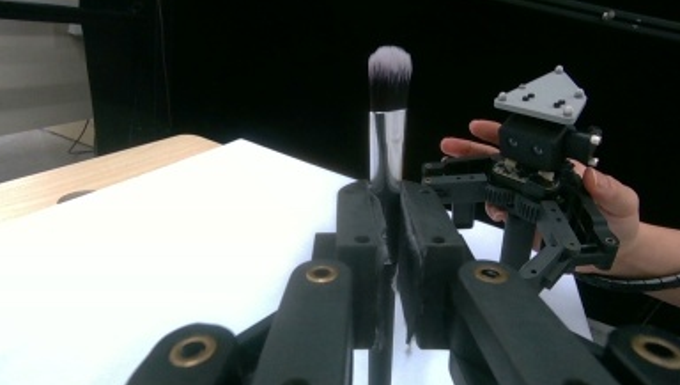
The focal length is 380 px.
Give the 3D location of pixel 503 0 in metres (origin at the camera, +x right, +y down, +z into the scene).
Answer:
(0.410, -0.479, 0.941)

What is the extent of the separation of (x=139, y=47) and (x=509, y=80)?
1.122 meters

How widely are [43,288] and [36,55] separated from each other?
1476 millimetres

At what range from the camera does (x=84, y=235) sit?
1.085 ft

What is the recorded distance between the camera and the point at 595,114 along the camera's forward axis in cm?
95.0

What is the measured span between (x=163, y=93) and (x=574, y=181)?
1.392 meters

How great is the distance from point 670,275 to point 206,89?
142.5cm

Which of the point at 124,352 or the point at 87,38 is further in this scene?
the point at 87,38

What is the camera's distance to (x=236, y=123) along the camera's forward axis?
4.665ft

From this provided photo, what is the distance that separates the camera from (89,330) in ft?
0.822

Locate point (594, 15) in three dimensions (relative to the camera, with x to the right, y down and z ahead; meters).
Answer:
(0.597, -0.417, 0.879)

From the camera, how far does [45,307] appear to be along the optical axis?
0.848 feet

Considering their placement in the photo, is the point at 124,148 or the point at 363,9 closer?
the point at 363,9

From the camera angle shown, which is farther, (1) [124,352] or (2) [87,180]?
(2) [87,180]

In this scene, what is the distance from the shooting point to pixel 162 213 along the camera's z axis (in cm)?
38.5

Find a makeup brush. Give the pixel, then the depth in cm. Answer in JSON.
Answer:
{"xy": [388, 110], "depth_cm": 9.0}

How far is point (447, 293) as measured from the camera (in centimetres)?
7.7

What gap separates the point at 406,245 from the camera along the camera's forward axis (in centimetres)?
8.7
